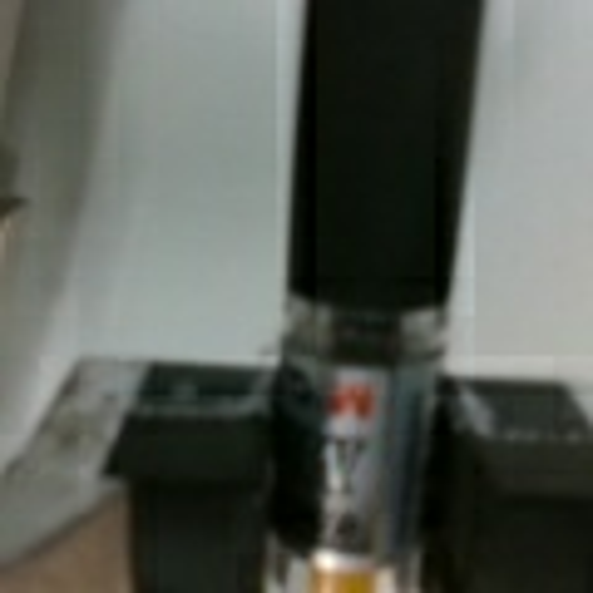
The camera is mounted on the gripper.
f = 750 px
Looking through the camera, point 506,101 is about 17.9 centimetres away.
Point 2,289 is at a depth of 20.2 centimetres.
From the viewpoint of this photo, point 274,180 is 19.0 centimetres away.
Along the camera's viewing axis, point 160,165 is 18.8 centimetres out.
The distance between the lens and point 145,214 is 19.4 centimetres.
Measured from the camera, point 536,170 is 18.7 centimetres away.
Measured from the camera, point 22,140 is 18.5 centimetres away.
From point 2,289 to point 145,214 it is 4.5 centimetres.
